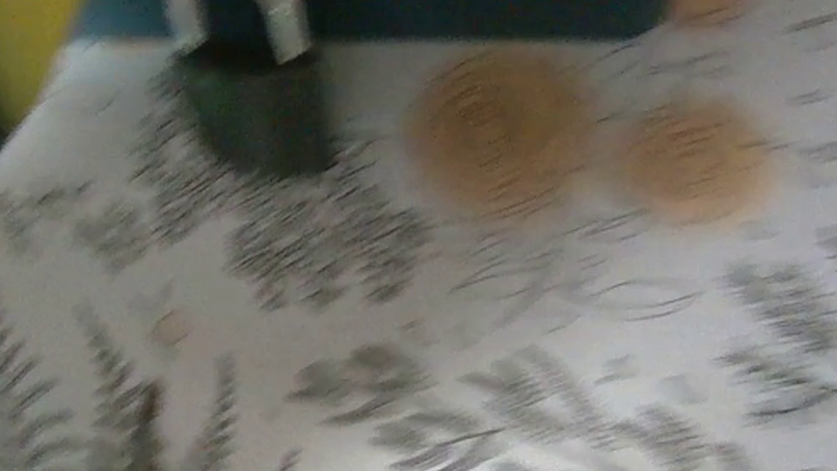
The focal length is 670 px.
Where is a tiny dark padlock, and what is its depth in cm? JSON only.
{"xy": [254, 92], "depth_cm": 13.7}
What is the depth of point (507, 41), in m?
0.154
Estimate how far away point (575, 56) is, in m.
0.150
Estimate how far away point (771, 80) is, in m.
0.141
